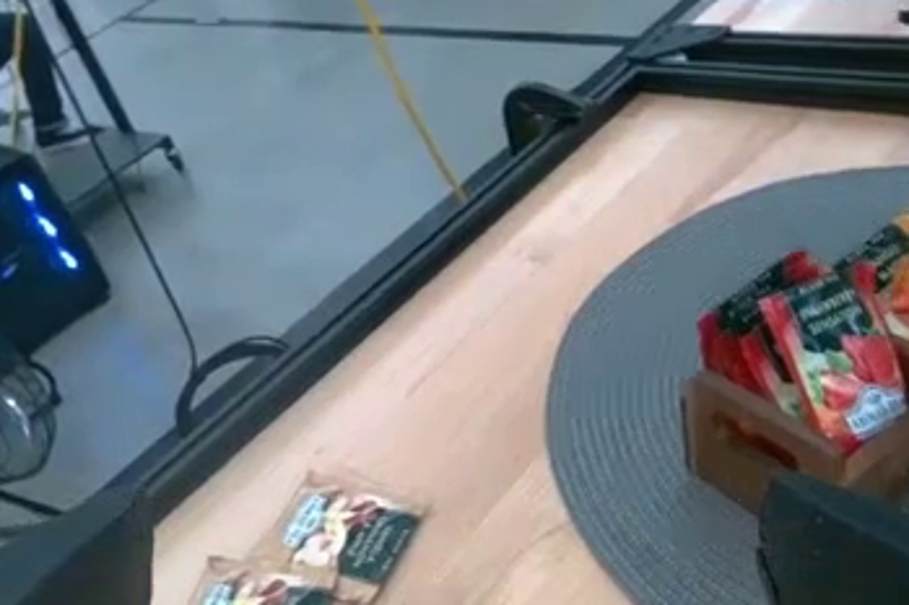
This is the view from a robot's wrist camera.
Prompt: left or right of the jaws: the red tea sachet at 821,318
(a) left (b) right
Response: (b) right

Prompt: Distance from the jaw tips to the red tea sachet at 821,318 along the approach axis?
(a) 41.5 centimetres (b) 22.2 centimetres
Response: (b) 22.2 centimetres

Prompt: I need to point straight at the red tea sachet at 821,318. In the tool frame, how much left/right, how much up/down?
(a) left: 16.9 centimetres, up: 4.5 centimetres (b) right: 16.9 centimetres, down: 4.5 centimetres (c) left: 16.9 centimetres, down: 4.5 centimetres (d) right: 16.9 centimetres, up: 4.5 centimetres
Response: (b) right: 16.9 centimetres, down: 4.5 centimetres

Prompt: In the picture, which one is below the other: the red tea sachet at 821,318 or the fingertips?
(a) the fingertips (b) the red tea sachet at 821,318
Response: (a) the fingertips

